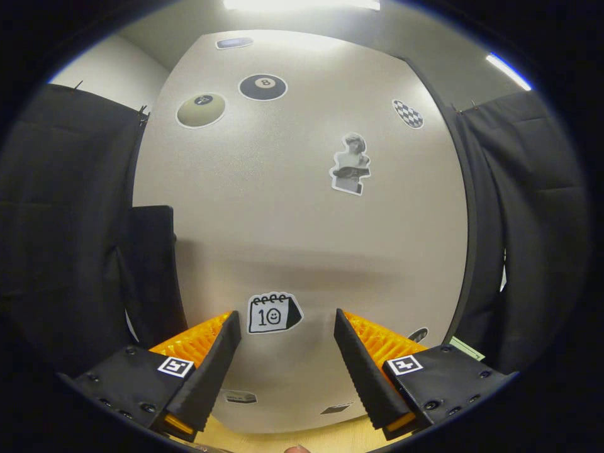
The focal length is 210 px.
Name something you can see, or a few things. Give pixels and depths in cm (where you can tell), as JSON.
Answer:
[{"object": "door", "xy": [309, 220], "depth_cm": 15.9}, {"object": "handle", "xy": [152, 263]}]

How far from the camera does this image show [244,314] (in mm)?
138

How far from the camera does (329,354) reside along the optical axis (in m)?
0.153

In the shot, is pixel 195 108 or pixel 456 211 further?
pixel 456 211

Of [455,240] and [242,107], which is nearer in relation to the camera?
[242,107]

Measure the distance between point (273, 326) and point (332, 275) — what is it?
67 mm

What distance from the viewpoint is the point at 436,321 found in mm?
195

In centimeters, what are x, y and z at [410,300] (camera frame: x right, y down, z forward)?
(11.9, 8.8, 18.2)

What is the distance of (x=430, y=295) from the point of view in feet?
0.628

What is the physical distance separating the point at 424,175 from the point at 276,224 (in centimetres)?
18.9

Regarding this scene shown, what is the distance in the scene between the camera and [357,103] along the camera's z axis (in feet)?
0.629

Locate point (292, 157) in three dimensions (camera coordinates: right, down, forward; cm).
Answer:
(-0.7, -6.6, 16.0)

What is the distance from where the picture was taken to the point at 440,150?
229mm

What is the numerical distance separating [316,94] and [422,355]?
10.28 inches

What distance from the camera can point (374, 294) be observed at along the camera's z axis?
169mm

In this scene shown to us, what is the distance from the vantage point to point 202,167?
5.49 inches

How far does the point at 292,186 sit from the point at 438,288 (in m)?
0.219

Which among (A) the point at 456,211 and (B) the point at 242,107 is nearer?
(B) the point at 242,107
